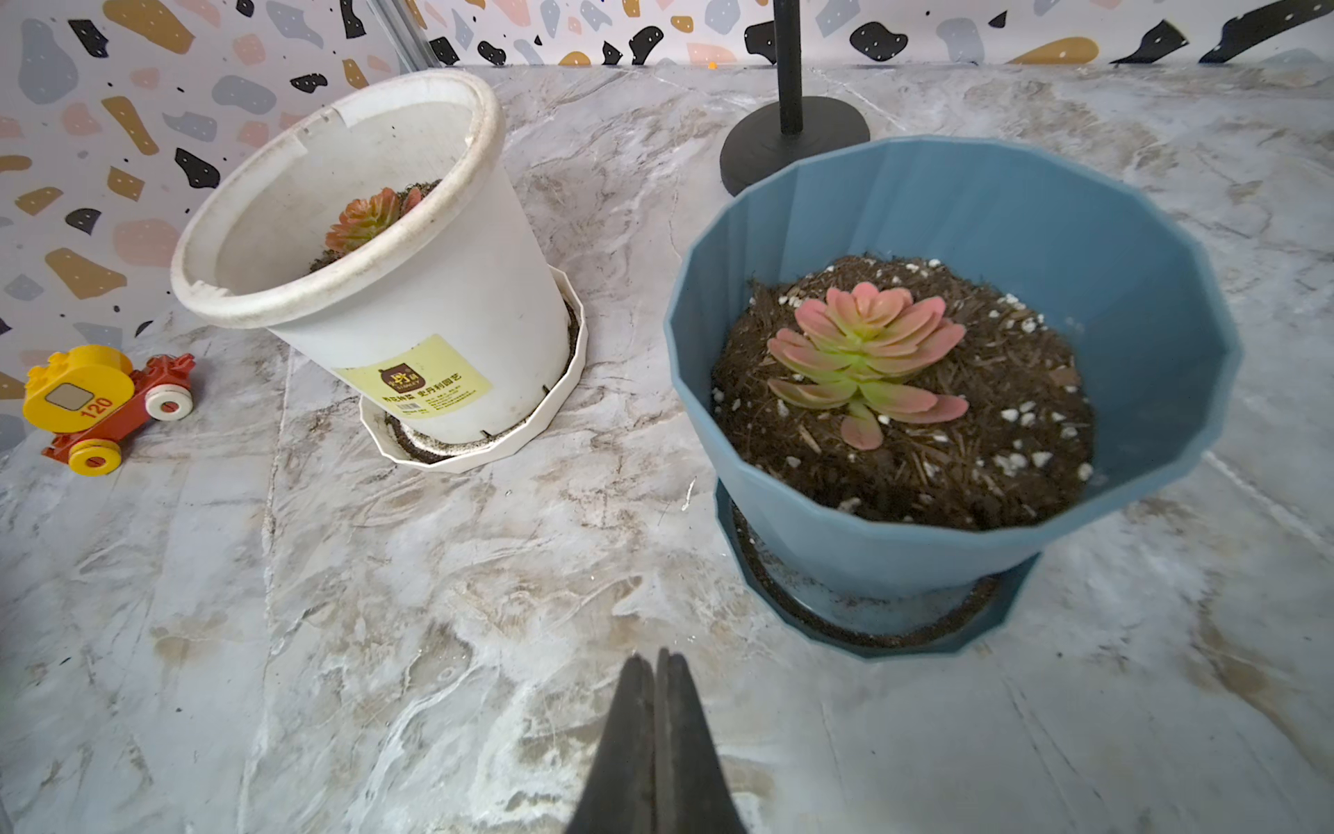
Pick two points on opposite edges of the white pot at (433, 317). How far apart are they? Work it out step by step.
True span ≈ 17.1 cm
Opposite edges: (310, 116), (410, 425)
Span in pixels = √((410 - 310)² + (425 - 116)²) = 325 px
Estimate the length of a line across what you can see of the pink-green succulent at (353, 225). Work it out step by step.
True span ≈ 4.5 cm
Opposite edges: (326, 245), (398, 194)
Span in pixels = √((398 - 326)² + (245 - 194)²) = 88 px
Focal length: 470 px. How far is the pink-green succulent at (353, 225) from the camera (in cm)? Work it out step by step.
Distance = focal length × true span / span in pixels = 470 × 4.5 / 88 = 24.0 cm
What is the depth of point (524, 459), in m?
0.29
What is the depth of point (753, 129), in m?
0.37
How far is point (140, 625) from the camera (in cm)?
29.8
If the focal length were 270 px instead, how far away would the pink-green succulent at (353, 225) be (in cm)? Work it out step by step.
Distance = focal length × true span / span in pixels = 270 × 4.5 / 88 = 13.8 cm
